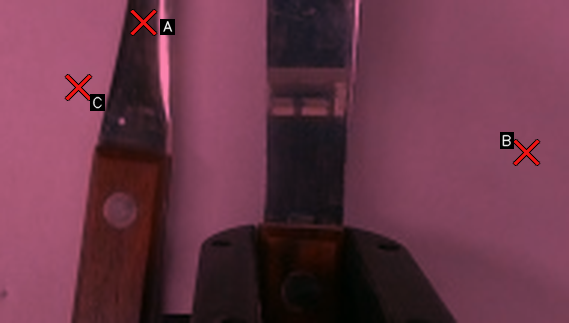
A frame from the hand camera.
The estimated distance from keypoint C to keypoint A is 1.6 cm.
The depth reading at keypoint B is 11.4 cm.
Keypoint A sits 11.4 cm from the camera.
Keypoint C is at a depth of 11.5 cm.
